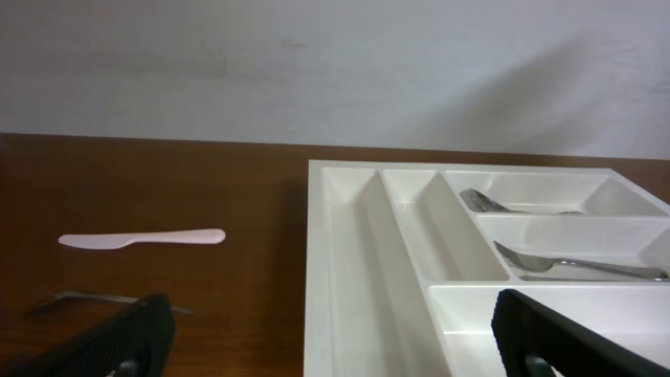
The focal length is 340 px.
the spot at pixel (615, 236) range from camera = 386 mm
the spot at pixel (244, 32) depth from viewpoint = 525 mm
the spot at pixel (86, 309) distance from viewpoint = 287 mm
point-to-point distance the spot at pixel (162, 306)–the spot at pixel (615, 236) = 472 mm
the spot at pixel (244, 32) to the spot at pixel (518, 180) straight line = 459 mm
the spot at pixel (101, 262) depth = 335 mm
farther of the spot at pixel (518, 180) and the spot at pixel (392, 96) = the spot at pixel (392, 96)
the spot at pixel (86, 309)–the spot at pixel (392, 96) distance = 503 mm
